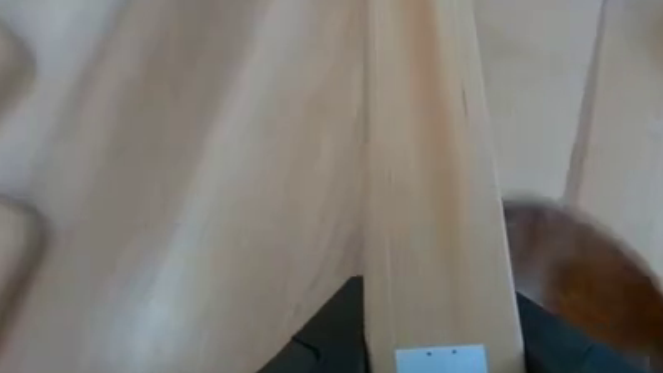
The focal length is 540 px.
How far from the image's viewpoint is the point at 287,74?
0.138 m

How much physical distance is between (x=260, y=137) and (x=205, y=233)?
0.087ft

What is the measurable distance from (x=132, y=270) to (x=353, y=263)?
0.162ft

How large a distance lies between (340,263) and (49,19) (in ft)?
0.306

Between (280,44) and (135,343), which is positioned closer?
(135,343)

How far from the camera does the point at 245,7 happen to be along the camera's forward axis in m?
0.143

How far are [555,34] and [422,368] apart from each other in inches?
4.26

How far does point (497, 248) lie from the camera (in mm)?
87

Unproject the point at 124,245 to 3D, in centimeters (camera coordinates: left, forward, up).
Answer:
(4.6, 12.5, -1.3)

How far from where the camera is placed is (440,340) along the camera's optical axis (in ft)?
0.255

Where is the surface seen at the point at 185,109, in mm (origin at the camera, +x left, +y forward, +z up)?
(35, 135, 18)

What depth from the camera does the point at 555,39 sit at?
0.470ft

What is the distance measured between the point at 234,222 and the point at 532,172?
0.074 meters

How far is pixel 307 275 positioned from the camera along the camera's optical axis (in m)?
0.125

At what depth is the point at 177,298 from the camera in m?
0.123

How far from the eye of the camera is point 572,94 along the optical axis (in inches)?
5.46

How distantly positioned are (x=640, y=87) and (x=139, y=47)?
131 mm

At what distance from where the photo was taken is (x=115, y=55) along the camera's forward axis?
138mm

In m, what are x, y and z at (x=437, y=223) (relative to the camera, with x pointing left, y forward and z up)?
(-0.018, 0.091, -0.006)
